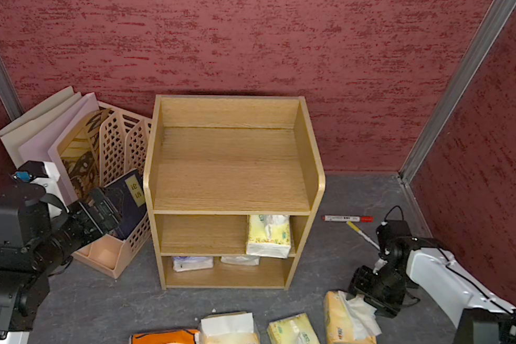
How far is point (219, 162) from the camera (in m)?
0.81
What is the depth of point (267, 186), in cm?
76.5
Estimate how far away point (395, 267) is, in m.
0.69
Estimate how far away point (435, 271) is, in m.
0.58
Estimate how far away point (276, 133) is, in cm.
87.0
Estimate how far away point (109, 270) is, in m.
0.96
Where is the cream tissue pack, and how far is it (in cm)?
(231, 339), 83.8 cm
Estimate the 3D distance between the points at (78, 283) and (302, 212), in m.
0.61
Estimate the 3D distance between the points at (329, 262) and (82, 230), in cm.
70.9
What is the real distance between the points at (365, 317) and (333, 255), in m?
0.21
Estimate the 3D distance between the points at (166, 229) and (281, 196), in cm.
28.6
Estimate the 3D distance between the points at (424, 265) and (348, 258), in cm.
43.9
